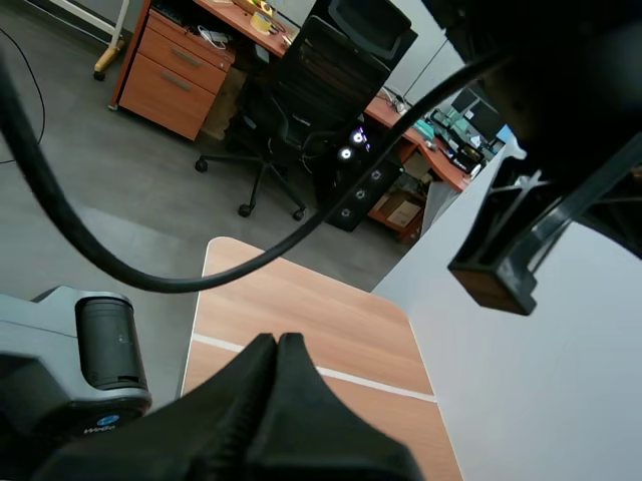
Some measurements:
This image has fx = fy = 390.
The spot at (371, 195) appears at a camera distance of 93.6 inches.
Of the spot at (361, 83) and the spot at (455, 375), the lower depth value goes to the spot at (455, 375).
The straight-line distance between the spot at (242, 299) and the spot at (580, 321) is 18.4 inches.
The 3D distance between the spot at (575, 259) and the spot at (361, 83) comes to 55.1 inches.
Of the spot at (580, 321) and the spot at (376, 179), the one farther from the camera is the spot at (376, 179).
Seen from the camera, the spot at (575, 259) lies at a depth of 21.8 inches.
The distance between the camera and the spot at (242, 299) comes out to 22.2 inches.
